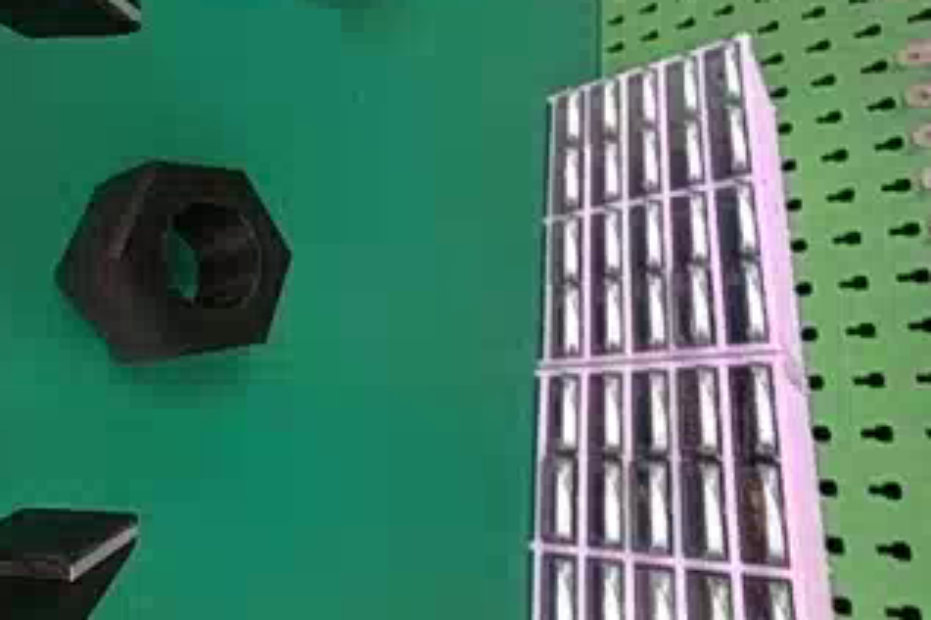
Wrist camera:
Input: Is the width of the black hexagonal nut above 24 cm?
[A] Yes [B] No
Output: B
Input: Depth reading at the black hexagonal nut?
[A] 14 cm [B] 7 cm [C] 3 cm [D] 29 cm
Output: D
